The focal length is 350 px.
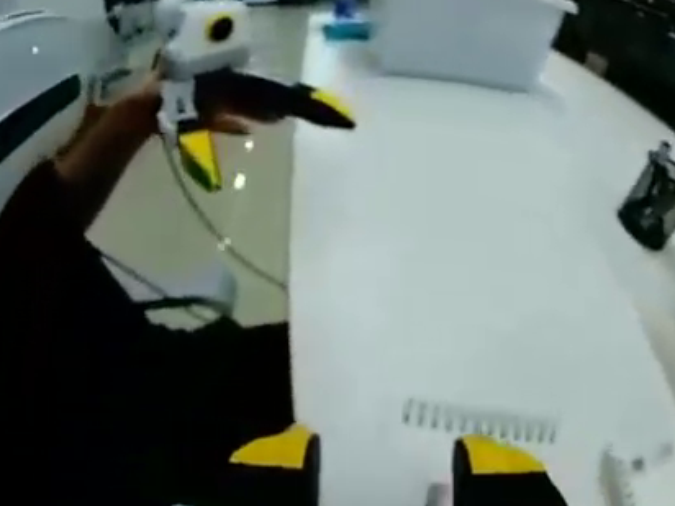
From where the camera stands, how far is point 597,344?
0.211 m

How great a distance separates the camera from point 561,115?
559 mm

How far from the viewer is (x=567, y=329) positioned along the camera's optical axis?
0.223 metres

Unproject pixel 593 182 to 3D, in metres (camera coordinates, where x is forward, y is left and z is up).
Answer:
(0.382, -0.352, 0.107)

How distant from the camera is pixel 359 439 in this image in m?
0.177

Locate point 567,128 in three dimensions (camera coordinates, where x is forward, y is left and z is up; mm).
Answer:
(513, -417, 244)

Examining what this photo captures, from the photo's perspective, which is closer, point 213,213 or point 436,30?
point 436,30

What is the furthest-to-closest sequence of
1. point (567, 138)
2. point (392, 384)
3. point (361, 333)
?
point (567, 138) > point (361, 333) > point (392, 384)

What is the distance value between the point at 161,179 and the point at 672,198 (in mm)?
2212

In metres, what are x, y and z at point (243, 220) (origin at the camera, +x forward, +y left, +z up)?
(1.665, 0.466, 0.163)

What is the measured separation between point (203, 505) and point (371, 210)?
0.917 feet

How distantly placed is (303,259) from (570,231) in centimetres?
27.2

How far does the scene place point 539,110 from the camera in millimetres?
556

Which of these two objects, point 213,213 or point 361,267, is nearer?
point 361,267

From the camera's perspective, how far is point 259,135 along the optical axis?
7.488 feet

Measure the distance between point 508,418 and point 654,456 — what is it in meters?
0.124

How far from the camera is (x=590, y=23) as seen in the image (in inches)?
138.13

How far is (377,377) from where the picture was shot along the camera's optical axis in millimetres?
205

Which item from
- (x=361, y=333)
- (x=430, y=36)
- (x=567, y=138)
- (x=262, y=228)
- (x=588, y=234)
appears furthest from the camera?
(x=262, y=228)

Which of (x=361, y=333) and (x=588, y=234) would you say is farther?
(x=588, y=234)

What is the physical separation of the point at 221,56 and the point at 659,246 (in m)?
0.517

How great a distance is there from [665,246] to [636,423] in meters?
0.282

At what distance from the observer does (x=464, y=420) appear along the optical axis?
17.2cm
